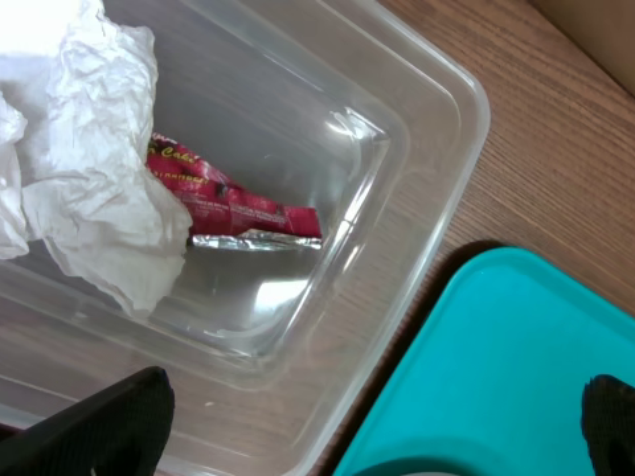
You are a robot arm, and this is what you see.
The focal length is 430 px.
direction to move the red sauce packet to reach the teal tray at (476, 410), left or right: right
The teal tray at (476, 410) is the target; the vertical direction the red sauce packet needs to travel in the image is down.
